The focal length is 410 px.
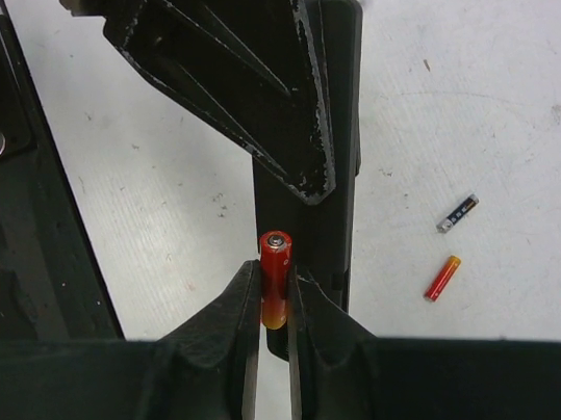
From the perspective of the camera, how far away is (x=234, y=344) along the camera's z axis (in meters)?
0.076

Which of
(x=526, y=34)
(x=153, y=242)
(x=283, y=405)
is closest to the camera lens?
(x=283, y=405)

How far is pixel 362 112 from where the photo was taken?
1.240 ft

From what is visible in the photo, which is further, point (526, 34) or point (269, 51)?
point (526, 34)

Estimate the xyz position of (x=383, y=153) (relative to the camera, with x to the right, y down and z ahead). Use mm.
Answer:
(93, -51, 372)

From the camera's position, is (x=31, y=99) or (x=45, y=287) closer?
(x=45, y=287)

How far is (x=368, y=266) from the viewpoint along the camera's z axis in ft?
1.162

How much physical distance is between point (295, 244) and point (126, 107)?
0.284 metres

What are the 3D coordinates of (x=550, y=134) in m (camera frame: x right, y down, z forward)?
(0.249, -0.070, 0.376)

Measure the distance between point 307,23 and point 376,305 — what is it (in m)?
0.277

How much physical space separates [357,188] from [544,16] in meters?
0.253

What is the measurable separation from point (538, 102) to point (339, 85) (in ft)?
1.115

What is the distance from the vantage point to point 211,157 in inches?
14.53

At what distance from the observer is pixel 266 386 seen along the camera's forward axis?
0.336 m

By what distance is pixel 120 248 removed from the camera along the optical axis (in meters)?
0.355

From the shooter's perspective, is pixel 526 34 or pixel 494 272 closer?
pixel 494 272

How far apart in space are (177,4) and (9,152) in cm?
32.0

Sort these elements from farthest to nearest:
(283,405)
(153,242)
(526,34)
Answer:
(526,34) > (153,242) > (283,405)

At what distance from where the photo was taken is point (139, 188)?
1.193 feet

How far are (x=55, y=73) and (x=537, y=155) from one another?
1.479 feet

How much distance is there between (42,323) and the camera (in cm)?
34.2

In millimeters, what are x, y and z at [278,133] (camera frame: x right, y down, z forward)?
(-1, -25, 135)

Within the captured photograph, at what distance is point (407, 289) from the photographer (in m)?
0.351
